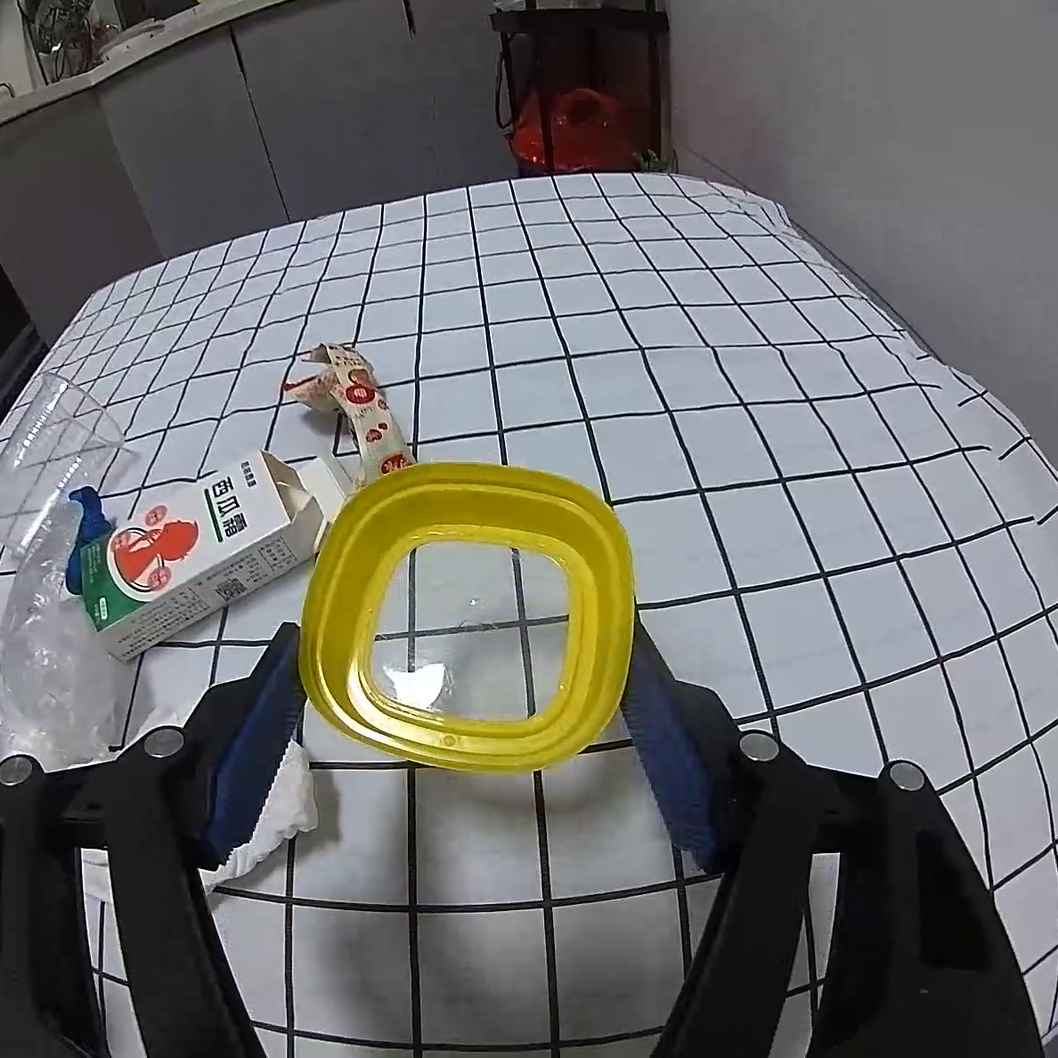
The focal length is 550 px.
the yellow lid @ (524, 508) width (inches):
3
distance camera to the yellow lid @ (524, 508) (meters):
0.14
